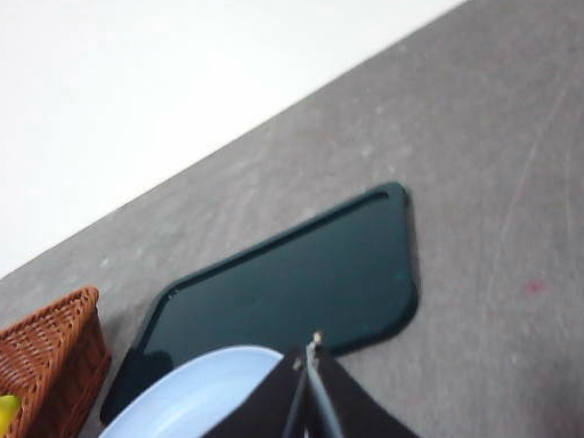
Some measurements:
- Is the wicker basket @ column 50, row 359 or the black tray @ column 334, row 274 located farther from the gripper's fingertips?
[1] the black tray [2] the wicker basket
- [2] the wicker basket
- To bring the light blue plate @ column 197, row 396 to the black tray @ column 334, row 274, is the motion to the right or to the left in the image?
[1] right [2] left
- [1] right
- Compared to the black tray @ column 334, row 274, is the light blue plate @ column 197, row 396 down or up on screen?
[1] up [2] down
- [2] down
